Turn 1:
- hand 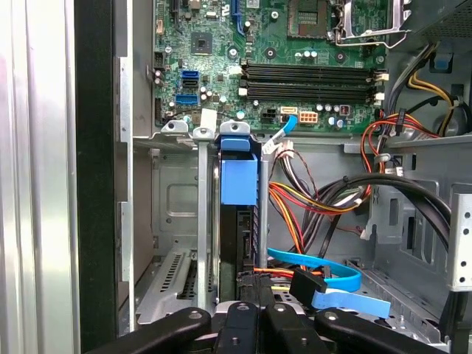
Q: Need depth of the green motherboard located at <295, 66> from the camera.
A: around 301 millimeters
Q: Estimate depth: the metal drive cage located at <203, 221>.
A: around 174 millimeters
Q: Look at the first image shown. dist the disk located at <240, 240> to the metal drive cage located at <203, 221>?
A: around 25 millimeters
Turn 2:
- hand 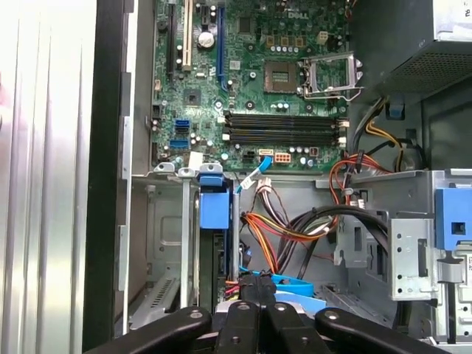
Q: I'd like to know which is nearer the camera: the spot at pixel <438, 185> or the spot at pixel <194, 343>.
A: the spot at pixel <194, 343>
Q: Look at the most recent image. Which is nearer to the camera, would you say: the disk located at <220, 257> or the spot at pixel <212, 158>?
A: the disk located at <220, 257>
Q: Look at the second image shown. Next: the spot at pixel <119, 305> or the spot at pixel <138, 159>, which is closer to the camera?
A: the spot at pixel <119, 305>
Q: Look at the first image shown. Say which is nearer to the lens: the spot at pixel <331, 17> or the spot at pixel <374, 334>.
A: the spot at pixel <374, 334>
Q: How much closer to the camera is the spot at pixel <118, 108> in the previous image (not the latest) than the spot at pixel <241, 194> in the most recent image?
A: 216 millimeters
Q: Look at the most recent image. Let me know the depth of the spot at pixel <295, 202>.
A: around 373 millimeters
